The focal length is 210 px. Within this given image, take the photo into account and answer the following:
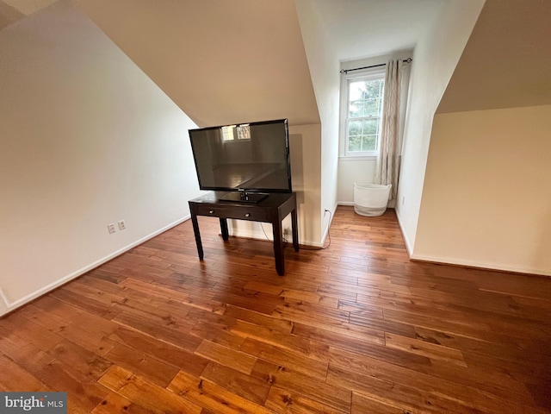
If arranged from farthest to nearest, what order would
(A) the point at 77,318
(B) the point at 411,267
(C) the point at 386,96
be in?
(C) the point at 386,96, (B) the point at 411,267, (A) the point at 77,318

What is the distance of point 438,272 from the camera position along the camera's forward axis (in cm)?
189

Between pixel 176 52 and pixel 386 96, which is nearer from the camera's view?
pixel 176 52

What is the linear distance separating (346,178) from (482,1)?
2.77m

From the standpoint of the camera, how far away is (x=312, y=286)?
1.79 meters

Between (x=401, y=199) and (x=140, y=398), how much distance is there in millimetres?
3352

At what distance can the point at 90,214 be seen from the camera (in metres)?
2.23

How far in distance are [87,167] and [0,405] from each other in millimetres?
1892

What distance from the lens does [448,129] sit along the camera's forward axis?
1.72 meters

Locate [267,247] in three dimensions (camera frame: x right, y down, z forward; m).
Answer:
(-0.10, 0.48, 2.51)

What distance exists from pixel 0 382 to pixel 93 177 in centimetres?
173

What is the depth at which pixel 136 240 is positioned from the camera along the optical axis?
2.72 metres

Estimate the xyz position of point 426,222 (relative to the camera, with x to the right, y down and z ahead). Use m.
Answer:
(1.44, 0.14, 1.99)

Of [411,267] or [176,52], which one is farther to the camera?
[411,267]

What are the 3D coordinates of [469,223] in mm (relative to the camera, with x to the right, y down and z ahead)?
(1732, 150, 1858)

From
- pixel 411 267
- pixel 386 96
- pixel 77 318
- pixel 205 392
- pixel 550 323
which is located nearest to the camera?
pixel 205 392

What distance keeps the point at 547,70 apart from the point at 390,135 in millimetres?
1937

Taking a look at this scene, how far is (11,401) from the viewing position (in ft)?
3.61

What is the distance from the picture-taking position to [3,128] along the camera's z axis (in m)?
1.62

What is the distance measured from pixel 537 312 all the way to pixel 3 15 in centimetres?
400

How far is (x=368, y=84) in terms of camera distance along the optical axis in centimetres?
329

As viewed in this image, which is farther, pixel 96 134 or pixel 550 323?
pixel 96 134

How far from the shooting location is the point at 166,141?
10.2 feet
